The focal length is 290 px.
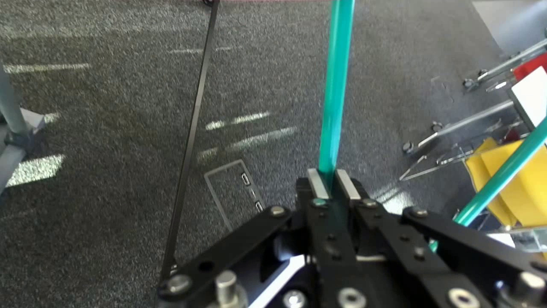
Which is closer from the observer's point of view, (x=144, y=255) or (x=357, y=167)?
(x=144, y=255)

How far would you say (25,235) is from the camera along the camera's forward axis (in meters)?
0.924

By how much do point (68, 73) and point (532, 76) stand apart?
7.800 ft

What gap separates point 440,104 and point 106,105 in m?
2.676

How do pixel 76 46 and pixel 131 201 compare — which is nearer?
pixel 131 201

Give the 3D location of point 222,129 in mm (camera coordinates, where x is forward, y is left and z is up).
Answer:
(1418, 226, 117)

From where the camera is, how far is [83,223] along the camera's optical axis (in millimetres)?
1009

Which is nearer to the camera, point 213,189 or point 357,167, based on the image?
point 213,189

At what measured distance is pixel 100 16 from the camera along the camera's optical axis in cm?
131.4

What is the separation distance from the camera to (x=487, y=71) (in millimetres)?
3574

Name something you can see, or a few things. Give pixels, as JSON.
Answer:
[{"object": "hanger", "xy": [335, 94]}]

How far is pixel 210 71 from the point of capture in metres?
1.509

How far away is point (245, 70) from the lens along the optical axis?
1.623 meters

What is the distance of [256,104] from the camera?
1.580 metres

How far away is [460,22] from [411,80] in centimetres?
197.1

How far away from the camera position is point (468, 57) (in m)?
3.415

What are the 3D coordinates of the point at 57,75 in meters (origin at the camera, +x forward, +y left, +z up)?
(1.138, 0.825, 0.302)

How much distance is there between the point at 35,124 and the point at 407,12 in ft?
10.790
